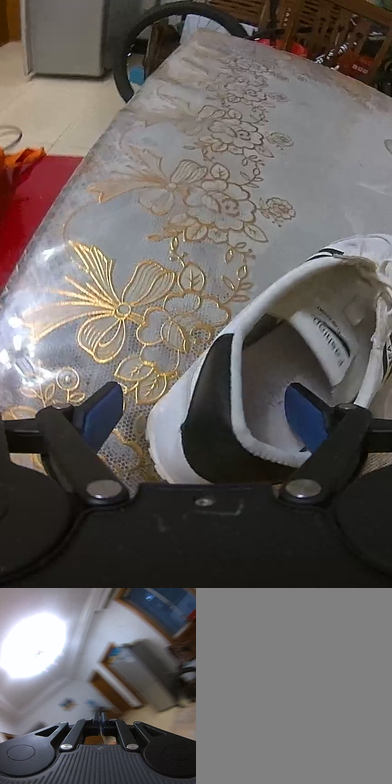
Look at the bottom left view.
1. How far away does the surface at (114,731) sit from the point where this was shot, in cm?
8.7 cm.
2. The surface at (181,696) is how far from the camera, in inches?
61.0 in.
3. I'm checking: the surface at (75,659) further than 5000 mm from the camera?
No.
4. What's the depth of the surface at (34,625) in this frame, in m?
1.713 m.
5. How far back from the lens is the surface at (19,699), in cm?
282.2 cm.
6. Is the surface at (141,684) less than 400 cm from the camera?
Yes.
